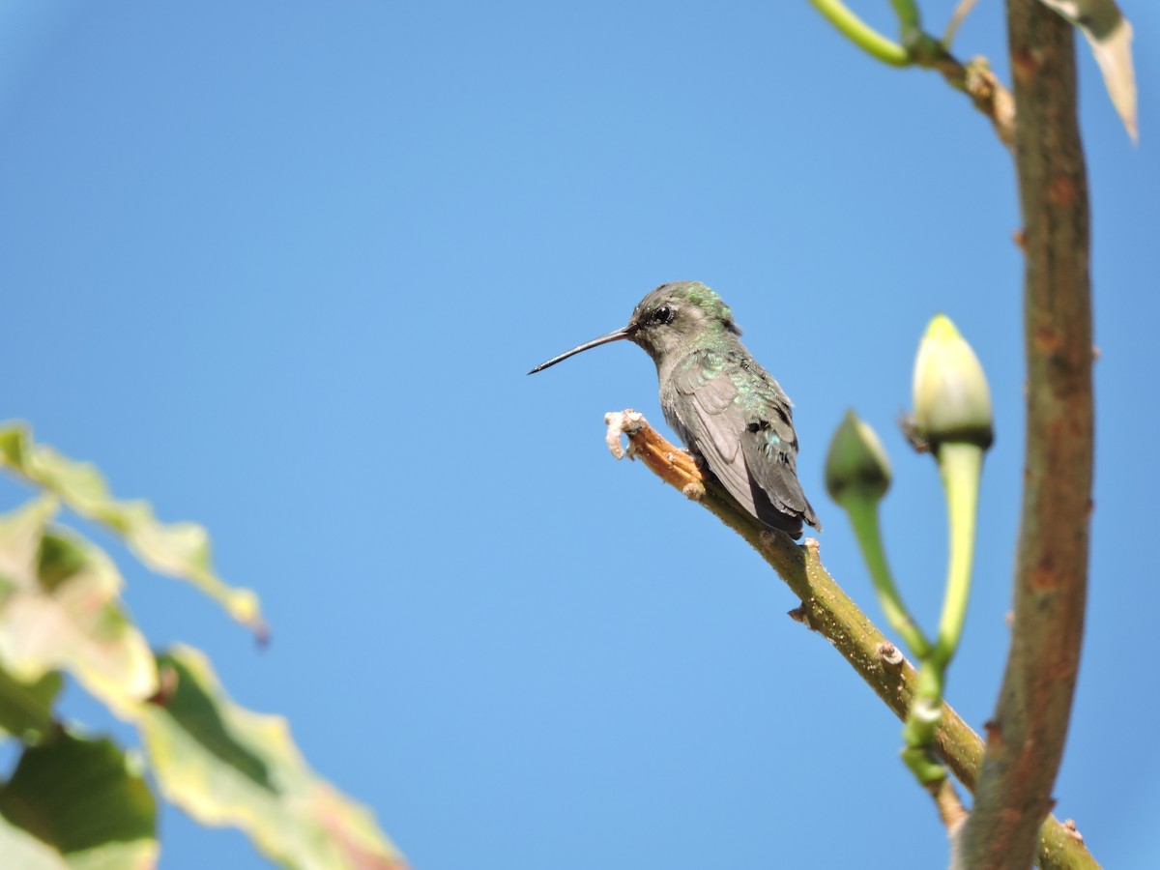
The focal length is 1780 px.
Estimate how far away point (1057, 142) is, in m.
0.414
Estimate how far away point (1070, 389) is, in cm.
42.0
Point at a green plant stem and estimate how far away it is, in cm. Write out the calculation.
Location: (959, 539)
Opposite edges: (943, 667), (964, 442)
Span in the image = sqrt((964 - 943)**2 + (667 - 442)**2) = 226 px
True span ~ 5.5 cm
Depth = focal length * true span / span in the image = 1780 * 5.5 / 226 = 43.3 cm
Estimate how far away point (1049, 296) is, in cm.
41.7
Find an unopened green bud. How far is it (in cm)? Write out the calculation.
Location: (950, 389)
Opposite edges: (935, 315), (961, 441)
Span in the image = sqrt((961 - 935)**2 + (441 - 315)**2) = 129 px
True span ~ 3.1 cm
Depth = focal length * true span / span in the image = 1780 * 3.1 / 129 = 42.8 cm
